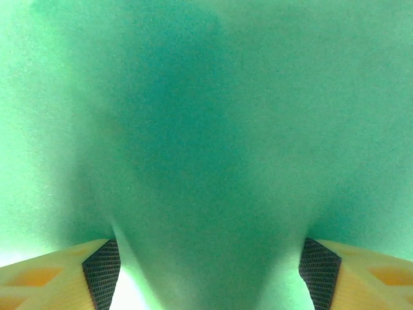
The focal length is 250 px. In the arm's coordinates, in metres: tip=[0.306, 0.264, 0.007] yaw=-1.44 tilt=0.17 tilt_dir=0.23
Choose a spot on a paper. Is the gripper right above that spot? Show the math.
Paper: pixel (206, 129)
Spot straight below the gripper: (211, 251)
Gap right in the picture ≈ -0.001 m
Gap up in the picture ≈ 0.046 m
Picture right, in the arm's axes = (cos(yaw), sin(yaw)) = (cos(-1.44), sin(-1.44)) = (0.130, -0.991)
Picture up, in the arm's axes = (-sin(yaw), cos(yaw)) = (0.991, 0.130)
Move = gap right × picture right + gap up × picture up = -0.001 × (0.130, -0.991) + 0.046 × (0.991, 0.130) = (0.045, 0.007) m
Target = tip + move = (0.306, 0.264) + (0.045, 0.007) = (0.351, 0.271) m
Distance to move = √(0.045² + 0.007²) = 0.046 m
Lined up (within 0.02 m)? 0.046 ≥ 0.02, so no
